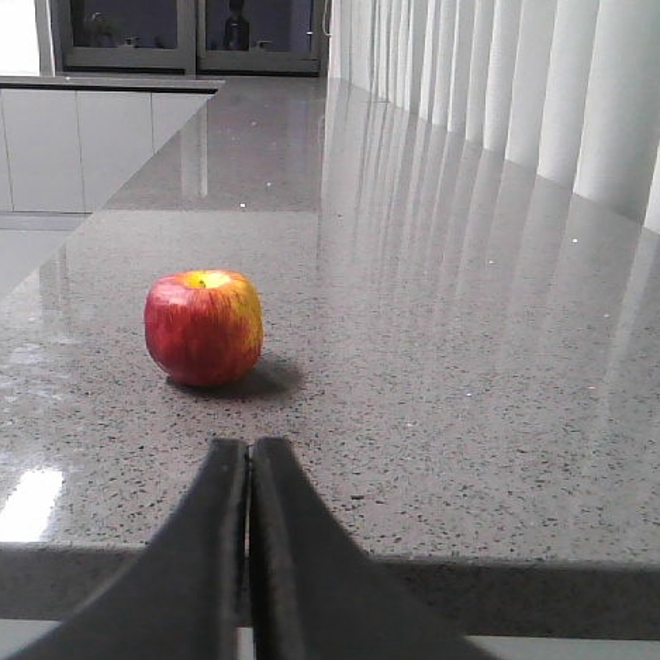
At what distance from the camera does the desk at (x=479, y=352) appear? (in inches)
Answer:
18.9 inches
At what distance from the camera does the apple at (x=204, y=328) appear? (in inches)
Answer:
15.3 inches
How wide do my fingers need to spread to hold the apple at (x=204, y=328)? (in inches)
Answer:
2.7 inches
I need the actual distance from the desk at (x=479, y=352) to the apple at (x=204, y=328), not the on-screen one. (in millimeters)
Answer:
205 millimeters
